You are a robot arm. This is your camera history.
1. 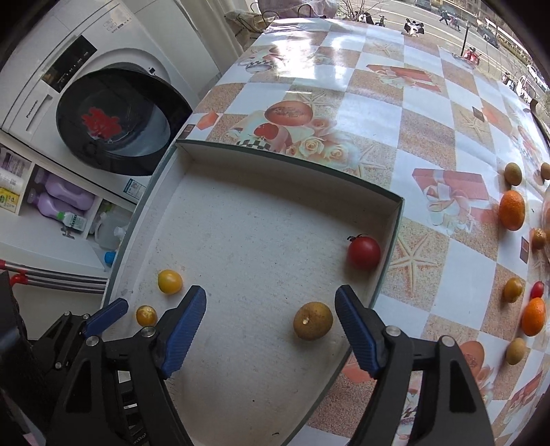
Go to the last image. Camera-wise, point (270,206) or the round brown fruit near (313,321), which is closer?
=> The round brown fruit near (313,321)
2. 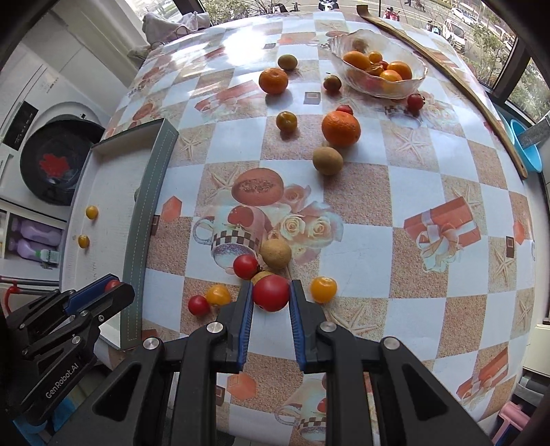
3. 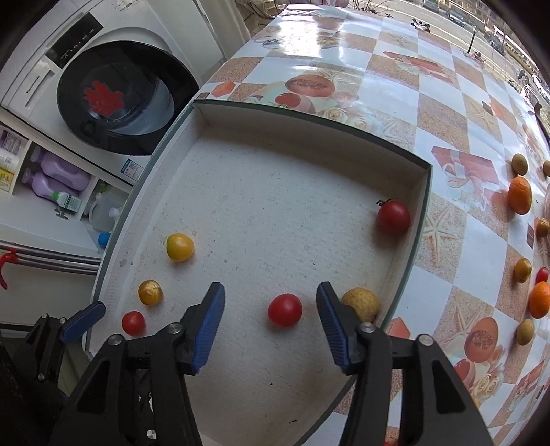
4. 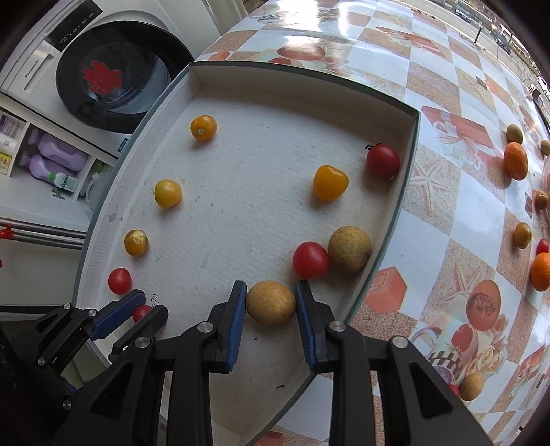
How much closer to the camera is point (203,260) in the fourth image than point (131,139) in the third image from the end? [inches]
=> 4.3 in
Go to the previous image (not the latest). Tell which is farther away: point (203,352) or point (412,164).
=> Point (412,164)
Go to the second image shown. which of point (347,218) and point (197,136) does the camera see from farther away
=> Point (197,136)
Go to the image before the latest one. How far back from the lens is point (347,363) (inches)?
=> Approx. 2.4 in
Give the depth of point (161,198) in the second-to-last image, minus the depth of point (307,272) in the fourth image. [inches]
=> 2.8 in
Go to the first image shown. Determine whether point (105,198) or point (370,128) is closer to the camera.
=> Point (370,128)
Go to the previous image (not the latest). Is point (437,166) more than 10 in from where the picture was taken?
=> No
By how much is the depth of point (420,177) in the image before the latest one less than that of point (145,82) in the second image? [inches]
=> 8.3 in
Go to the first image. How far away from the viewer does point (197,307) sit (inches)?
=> Approx. 3.9 in
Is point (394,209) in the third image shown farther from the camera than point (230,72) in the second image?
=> No
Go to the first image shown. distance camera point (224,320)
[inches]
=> Approx. 6.1 in
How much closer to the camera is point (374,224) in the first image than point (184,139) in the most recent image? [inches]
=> 0.9 in
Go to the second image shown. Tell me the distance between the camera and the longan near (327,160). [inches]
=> Approx. 6.7 in
